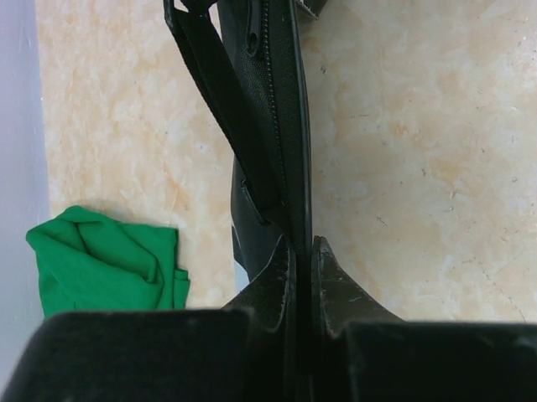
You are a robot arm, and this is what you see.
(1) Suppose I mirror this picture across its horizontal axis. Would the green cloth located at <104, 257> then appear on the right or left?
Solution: Left
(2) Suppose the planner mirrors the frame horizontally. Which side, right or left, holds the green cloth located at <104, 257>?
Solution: Right
